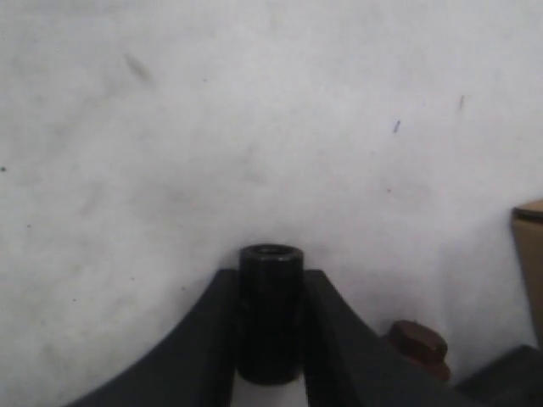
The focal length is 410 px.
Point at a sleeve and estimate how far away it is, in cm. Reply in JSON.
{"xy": [271, 326], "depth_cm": 10.4}
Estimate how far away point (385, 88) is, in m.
0.125
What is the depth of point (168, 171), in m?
0.119
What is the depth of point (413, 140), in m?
0.127
